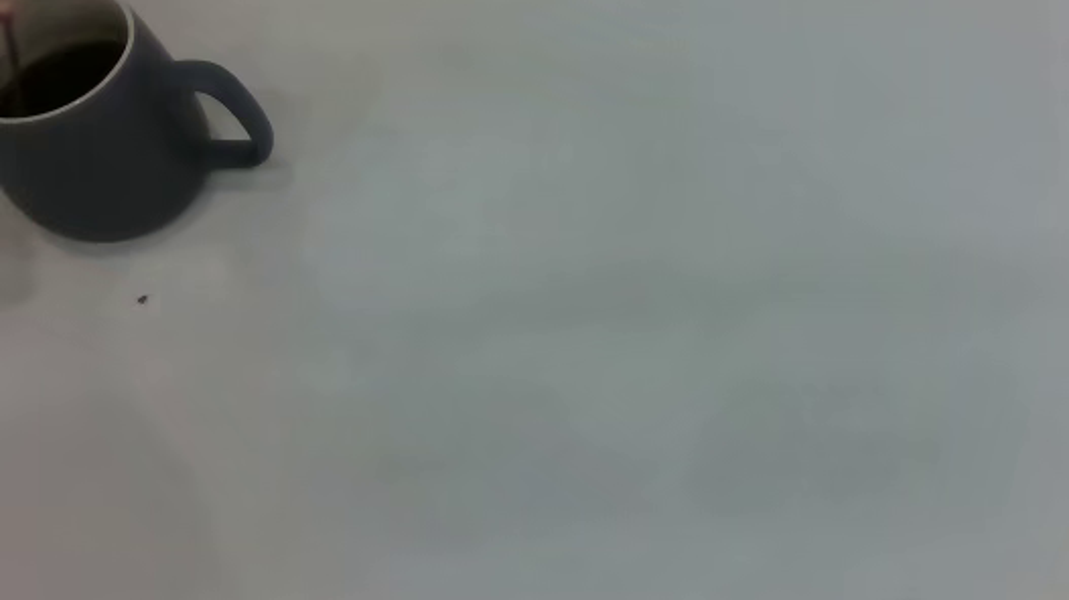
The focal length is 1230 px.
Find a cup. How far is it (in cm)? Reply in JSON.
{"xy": [92, 140], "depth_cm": 52.7}
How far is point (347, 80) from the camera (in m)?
0.624
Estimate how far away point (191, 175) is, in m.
0.581
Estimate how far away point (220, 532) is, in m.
0.504
